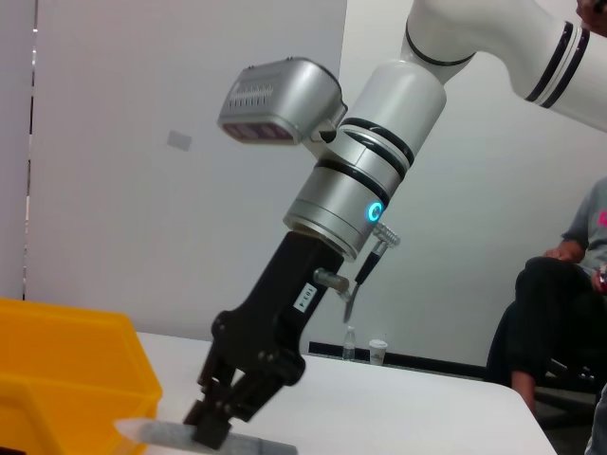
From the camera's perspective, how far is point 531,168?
2.656 meters

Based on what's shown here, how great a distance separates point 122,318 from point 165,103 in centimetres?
39.0

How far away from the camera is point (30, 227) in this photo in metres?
0.805

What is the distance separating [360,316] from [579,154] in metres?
1.247

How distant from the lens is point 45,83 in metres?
0.774

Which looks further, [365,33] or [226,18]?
[365,33]

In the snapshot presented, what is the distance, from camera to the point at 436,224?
2.744m

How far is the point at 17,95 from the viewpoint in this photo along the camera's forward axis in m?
0.746

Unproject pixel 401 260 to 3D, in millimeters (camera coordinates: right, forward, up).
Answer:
(507, 2796, -149)

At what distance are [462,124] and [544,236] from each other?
0.652m

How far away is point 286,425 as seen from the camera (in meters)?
0.564

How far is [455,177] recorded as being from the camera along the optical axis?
2692mm

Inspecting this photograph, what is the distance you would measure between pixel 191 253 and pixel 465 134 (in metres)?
2.122

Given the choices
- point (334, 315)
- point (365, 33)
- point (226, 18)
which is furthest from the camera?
point (334, 315)

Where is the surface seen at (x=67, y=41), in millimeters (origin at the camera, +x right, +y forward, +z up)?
(-300, 764, 247)

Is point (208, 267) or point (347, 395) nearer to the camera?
point (347, 395)

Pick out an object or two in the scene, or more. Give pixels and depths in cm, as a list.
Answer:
- seated person (560, 323): 210.5 cm

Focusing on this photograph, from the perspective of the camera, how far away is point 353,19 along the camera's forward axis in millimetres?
2475
